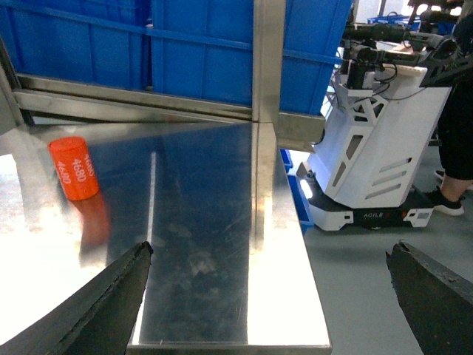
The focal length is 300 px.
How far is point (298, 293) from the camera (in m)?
0.296
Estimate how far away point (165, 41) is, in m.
0.719
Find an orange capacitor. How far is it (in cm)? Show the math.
Position in the image: (69, 151)
Endpoints: (64, 138), (84, 198)
Span in the image = √((84 − 64)² + (198 − 138)²) = 63 px
True span ≈ 9.1 cm
Depth = focal length × true span / span in the image = 300 × 9.1 / 63 = 43.3 cm
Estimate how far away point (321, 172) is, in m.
1.653
